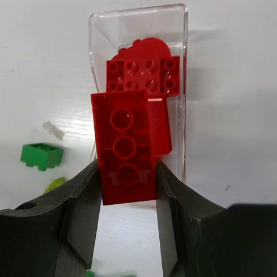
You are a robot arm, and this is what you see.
Q1. How far is the surface at (140,117) from me, looking through this camera (mm)? No need to be exact.
A1. 133

Q2. Estimate depth: the red brick located at (124,147). Report lengths in mm. No need to be exact.
A2. 132

Q3. Which is closest to the camera between the surface at (105,223) and the surface at (265,138)?
A3. surface at (265,138)

Q4. What's the depth of the surface at (271,122) in this frame (mm)? No need to be exact.
A4. 219

Q5. Tell me how far into the scene the surface at (261,194) sits, measured from the camera. Report lengths in mm. No need to be exact.
A5. 224

Q6. From where this photo was taken, how far away is the surface at (241,171) (mm)? No need to be exact.
A6. 227

Q7. Depth reading at the surface at (219,48) (mm)? No need to be exact.
A7. 226

Q8. Could you tell me how far apart the red brick located at (124,147) and the surface at (140,117) really are (mm)? No need to be exact.
A8. 20

